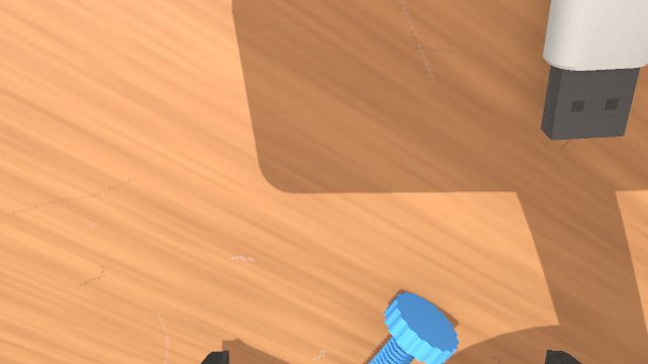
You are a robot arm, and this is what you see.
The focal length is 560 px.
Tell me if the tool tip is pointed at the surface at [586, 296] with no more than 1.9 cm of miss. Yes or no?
no
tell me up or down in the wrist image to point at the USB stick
up
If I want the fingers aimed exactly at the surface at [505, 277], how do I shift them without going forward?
right 2.3 cm, up 1.5 cm
